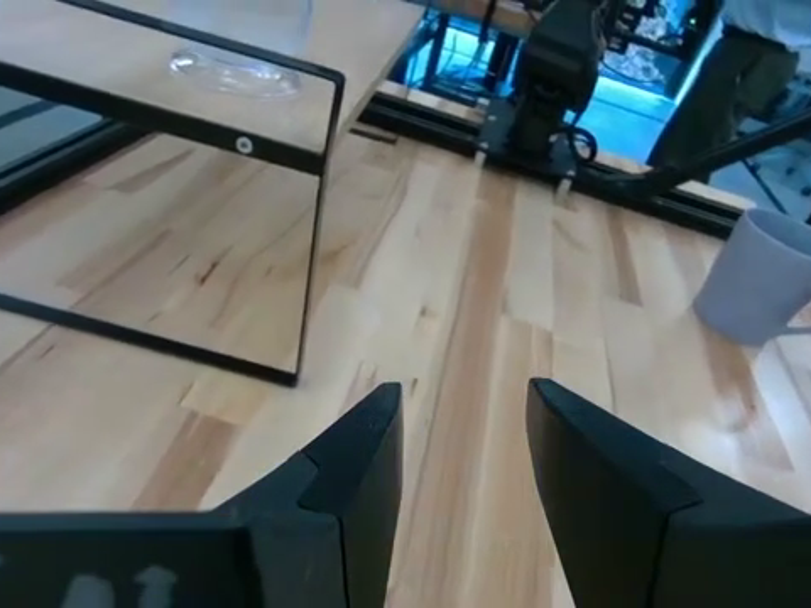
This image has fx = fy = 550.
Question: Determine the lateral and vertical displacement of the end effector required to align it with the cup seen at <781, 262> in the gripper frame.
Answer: 0.289 m to the right, 0.060 m down

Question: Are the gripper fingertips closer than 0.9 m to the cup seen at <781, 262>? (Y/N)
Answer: Y

